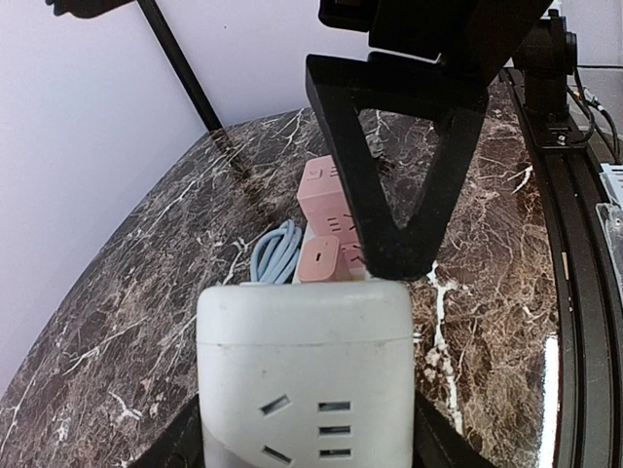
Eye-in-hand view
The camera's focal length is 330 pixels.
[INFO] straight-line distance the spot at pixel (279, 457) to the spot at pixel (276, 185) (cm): 42.7
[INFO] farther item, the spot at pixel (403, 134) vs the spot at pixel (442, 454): spot at pixel (403, 134)
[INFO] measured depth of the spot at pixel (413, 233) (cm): 8.7
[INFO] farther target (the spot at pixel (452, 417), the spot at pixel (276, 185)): spot at pixel (276, 185)
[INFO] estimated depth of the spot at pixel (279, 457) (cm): 6.8
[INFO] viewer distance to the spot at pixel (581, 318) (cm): 18.4
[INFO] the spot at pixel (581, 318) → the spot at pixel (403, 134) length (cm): 34.8
